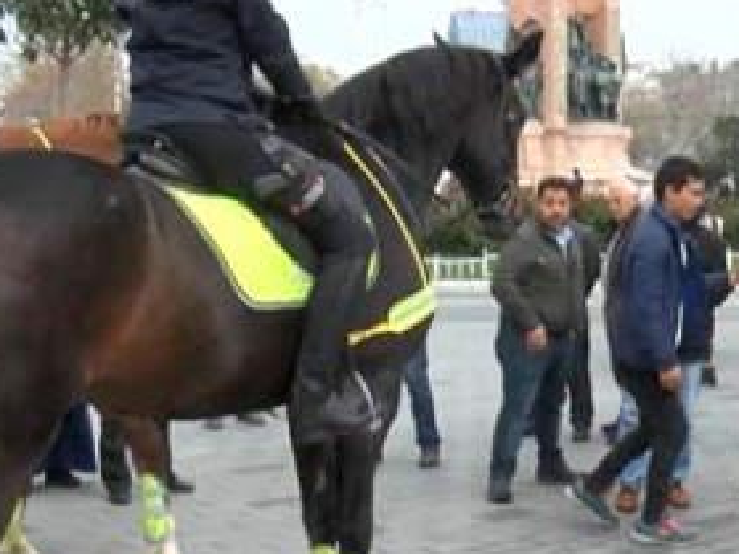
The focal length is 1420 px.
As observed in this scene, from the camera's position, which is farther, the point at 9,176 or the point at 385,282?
the point at 385,282

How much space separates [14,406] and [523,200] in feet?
26.6

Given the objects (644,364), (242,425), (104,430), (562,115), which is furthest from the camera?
(562,115)

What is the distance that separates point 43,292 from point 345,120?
194cm

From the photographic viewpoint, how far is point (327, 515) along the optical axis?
5.42 metres

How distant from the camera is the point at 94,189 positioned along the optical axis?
4.31m

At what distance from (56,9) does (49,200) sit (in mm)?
11270

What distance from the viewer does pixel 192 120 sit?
15.8ft

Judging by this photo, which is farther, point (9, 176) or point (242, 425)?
point (242, 425)

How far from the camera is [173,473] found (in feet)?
30.6

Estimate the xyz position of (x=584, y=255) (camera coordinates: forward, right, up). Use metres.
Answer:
(9.69, 1.47, 0.14)

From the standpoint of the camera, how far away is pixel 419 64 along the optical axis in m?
5.86

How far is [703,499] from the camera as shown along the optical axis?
337 inches

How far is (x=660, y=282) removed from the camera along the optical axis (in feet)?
24.3

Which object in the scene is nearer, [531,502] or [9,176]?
[9,176]

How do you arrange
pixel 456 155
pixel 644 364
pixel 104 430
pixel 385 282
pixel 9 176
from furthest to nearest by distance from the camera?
1. pixel 104 430
2. pixel 644 364
3. pixel 456 155
4. pixel 385 282
5. pixel 9 176

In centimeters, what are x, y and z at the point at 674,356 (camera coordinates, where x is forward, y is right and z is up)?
(728, 156, -41)

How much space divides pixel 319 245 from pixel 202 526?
11.4ft

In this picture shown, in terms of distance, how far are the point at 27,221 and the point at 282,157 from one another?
38.2 inches

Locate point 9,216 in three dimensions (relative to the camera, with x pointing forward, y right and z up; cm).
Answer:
(413, -104, 18)

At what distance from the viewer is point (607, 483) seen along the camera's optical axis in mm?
7744

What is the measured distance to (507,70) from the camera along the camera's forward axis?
6065 mm

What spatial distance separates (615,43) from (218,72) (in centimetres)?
3640
